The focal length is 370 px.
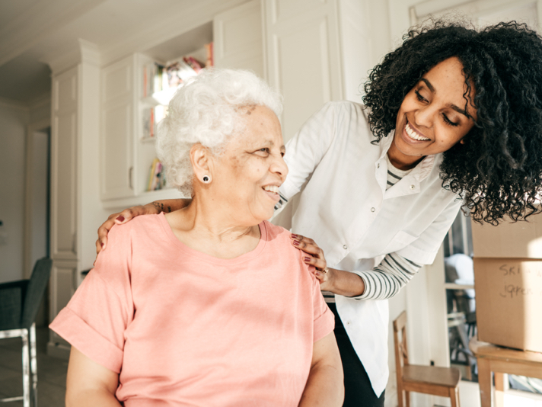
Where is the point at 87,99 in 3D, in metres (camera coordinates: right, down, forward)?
(-1.93, -1.09, 3.84)

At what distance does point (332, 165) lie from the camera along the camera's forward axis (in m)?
1.24

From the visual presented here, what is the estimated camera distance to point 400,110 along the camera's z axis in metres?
1.10

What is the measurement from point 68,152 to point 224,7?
234 cm

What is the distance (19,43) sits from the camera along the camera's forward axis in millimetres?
3888

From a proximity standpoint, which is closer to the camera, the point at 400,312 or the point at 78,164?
the point at 400,312

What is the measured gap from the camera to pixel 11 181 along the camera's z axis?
531 centimetres

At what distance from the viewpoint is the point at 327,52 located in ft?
7.51

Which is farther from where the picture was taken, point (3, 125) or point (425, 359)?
point (3, 125)

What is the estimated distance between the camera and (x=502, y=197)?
1148mm

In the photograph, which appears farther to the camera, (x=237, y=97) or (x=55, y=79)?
(x=55, y=79)

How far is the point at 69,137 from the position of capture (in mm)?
3982

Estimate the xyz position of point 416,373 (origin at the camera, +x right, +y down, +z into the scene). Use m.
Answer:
(0.86, 1.00, 2.19)

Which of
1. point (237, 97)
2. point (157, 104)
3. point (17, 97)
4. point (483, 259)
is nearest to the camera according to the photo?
point (237, 97)

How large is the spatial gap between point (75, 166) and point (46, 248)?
241 cm

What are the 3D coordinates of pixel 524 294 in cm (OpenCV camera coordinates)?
(122, 44, 181)

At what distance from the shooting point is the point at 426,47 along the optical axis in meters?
1.11

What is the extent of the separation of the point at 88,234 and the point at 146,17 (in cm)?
221

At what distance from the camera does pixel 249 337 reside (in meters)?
0.85

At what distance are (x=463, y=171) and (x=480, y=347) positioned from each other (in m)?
1.21

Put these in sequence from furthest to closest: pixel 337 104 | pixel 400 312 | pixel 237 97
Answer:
pixel 400 312, pixel 337 104, pixel 237 97

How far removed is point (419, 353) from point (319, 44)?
215 centimetres

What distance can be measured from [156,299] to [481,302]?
1.77 metres
